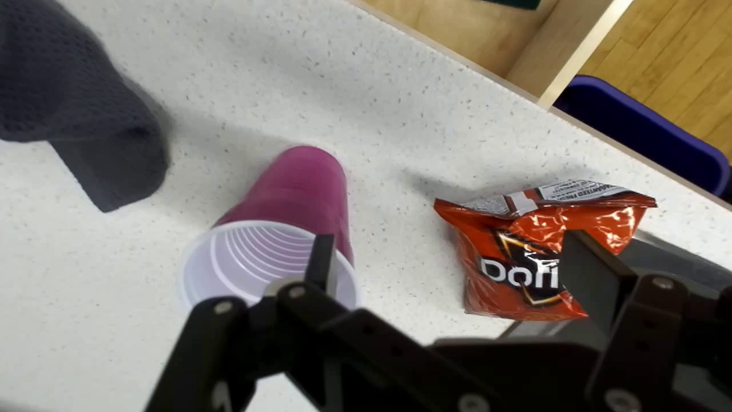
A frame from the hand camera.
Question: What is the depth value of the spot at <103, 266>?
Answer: approximately 14.6 inches

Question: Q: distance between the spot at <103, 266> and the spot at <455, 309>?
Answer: approximately 12.5 inches

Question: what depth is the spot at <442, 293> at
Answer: approximately 14.7 inches

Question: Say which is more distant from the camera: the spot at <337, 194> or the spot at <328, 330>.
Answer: the spot at <337, 194>

